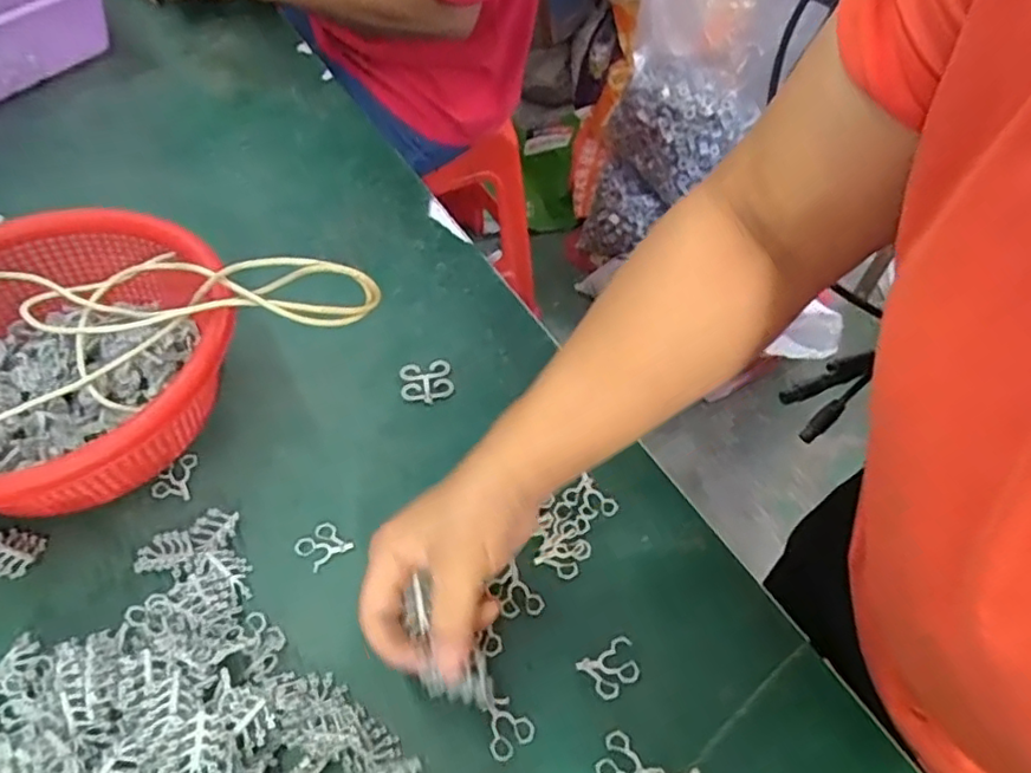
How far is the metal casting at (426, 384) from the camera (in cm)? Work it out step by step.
Edge pixels: (401, 384), (454, 384)
True span ≈ 4.0 cm
Span in pixels = 454 - 401 = 53 px
Focal length ≈ 690 px
Distance from the camera = focal length × true span / span in pixels = 690 × 4.0 / 53 = 52.1 cm
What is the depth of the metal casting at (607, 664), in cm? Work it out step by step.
Edge pixels: (578, 672), (630, 639)
True span ≈ 3.4 cm
Span in pixels = √((630 - 578)² + (672 - 639)²) = 62 px
Distance from the camera = focal length × true span / span in pixels = 690 × 3.4 / 62 = 37.8 cm
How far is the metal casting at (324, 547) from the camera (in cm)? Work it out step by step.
Edge pixels: (296, 555), (336, 526)
True span ≈ 3.1 cm
Span in pixels = √((336 - 296)² + (555 - 526)²) = 49 px
Distance from the camera = focal length × true span / span in pixels = 690 × 3.1 / 49 = 43.7 cm
